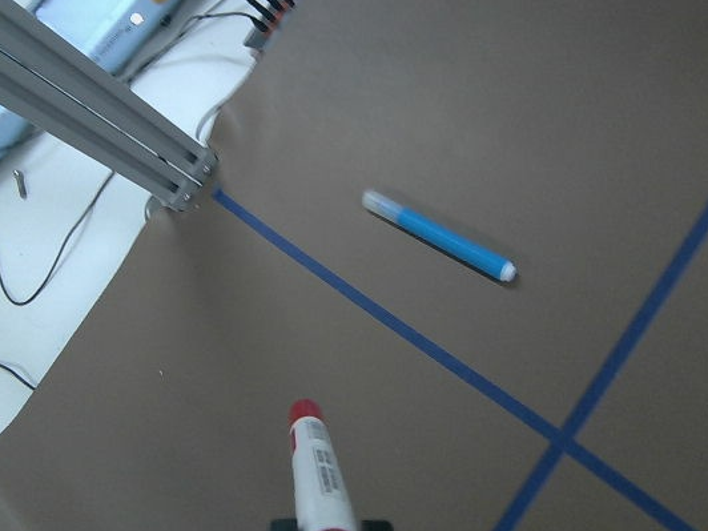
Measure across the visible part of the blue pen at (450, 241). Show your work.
Real size ≈ 14.4 cm
Endpoints: (364, 196), (514, 276)
Size in the image = sqrt((514 - 364)^2 + (276 - 196)^2) = 170 px
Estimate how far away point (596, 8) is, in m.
0.519
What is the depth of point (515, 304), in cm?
46.2
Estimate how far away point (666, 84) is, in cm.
47.4
